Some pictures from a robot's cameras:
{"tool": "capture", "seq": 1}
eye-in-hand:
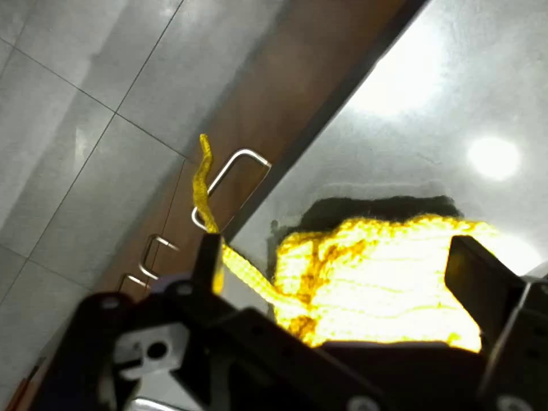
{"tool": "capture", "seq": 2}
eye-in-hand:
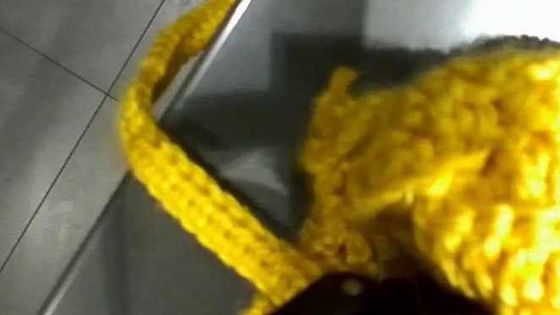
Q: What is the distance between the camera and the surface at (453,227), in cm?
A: 11.3
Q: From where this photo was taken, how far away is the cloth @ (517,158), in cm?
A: 11.4
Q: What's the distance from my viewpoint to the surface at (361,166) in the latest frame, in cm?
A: 13.2
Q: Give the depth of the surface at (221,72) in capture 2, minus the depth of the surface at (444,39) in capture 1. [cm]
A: -11.9
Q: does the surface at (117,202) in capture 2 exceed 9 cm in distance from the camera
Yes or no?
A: Yes
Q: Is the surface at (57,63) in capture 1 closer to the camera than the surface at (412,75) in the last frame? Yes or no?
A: No
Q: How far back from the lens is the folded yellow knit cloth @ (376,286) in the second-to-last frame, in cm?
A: 31.6
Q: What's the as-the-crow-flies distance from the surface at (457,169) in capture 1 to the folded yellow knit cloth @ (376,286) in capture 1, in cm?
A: 11.2
